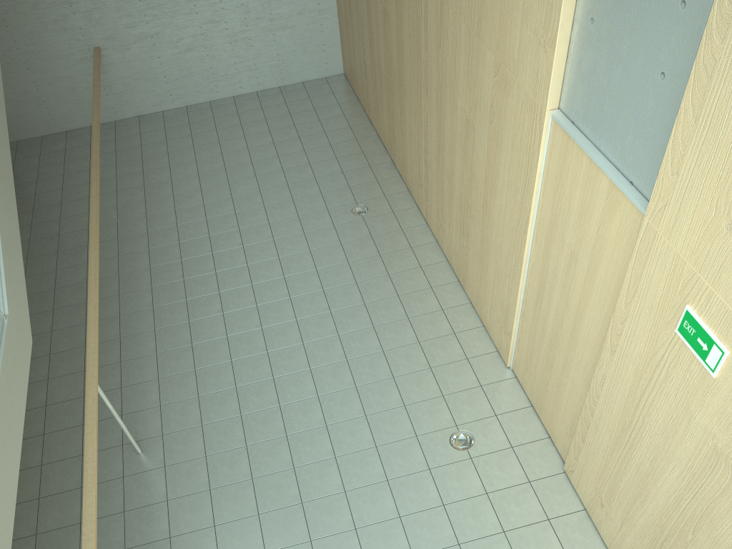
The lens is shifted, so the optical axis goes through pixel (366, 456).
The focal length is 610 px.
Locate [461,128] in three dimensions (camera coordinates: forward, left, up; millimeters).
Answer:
(4640, -729, 2506)

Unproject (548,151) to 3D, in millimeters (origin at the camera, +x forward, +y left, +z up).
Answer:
(3494, -1051, 1751)

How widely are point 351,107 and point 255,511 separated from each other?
19.6 feet

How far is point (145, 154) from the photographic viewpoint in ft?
24.8

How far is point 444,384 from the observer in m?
4.96

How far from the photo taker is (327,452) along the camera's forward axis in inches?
183

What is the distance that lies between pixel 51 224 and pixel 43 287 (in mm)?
1126

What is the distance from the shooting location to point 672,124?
252cm

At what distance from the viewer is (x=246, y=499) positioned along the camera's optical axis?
14.7 feet

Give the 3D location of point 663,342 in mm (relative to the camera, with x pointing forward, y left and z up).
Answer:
(2834, -1389, 533)

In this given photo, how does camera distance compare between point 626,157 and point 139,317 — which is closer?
point 626,157

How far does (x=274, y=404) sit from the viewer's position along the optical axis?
4.98 m

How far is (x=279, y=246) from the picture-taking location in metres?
6.22

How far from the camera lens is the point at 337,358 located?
17.2 ft

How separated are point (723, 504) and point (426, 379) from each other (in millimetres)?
2676

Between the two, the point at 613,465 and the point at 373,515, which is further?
the point at 373,515

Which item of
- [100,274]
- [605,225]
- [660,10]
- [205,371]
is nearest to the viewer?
[660,10]

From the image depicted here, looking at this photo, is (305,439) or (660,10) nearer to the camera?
(660,10)

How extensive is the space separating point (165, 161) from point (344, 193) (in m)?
2.44

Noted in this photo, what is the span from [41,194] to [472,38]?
5561 millimetres

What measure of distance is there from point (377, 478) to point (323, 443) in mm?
540

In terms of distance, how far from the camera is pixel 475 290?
528 centimetres

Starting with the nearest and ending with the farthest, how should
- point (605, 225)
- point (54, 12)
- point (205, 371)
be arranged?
point (605, 225), point (205, 371), point (54, 12)
